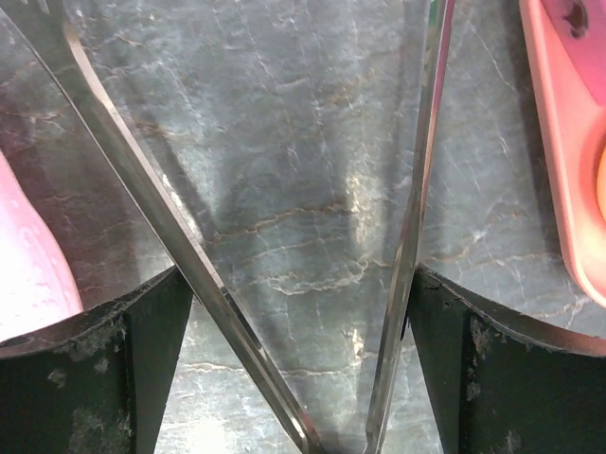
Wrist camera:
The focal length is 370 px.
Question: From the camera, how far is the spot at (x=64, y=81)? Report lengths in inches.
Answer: Approximately 5.4 in.

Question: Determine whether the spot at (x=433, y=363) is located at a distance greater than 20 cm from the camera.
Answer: No.

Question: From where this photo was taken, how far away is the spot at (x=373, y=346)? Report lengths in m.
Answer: About 0.161 m from the camera.

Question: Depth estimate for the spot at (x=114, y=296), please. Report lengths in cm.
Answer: Maybe 15.7 cm.

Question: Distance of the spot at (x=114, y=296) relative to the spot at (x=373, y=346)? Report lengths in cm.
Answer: ~11.3 cm

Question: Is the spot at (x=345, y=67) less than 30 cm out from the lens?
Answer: Yes.

